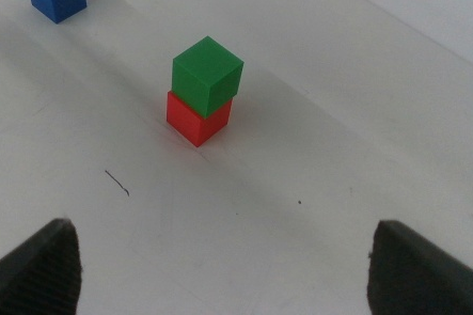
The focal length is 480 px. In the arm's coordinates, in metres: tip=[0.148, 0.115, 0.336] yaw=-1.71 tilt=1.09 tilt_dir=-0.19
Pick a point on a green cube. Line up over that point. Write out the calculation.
Green cube: at (208, 75)
Where the gripper would land: below the picture
Error right in the picture: about 0.020 m
Error up in the picture: about 0.282 m
Picture right, in the arm's axes = (cos(yaw), sin(yaw)) = (cos(-1.71), sin(-1.71)) = (-0.139, -0.990)
Picture up, in the arm's axes = (-sin(yaw), cos(yaw)) = (0.990, -0.139)
Move = error right * picture right + error up * picture up = 0.020 * (-0.139, -0.990) + 0.282 * (0.990, -0.139) = (0.276, -0.059) m
Target = tip + move = (0.148, 0.115) + (0.276, -0.059) = (0.424, 0.056) m
Length of the move = sqrt(0.276^2 + (-0.059)^2) = 0.282 m
Lined up already (within 0.02 m)? 0.282 >= 0.02, so no
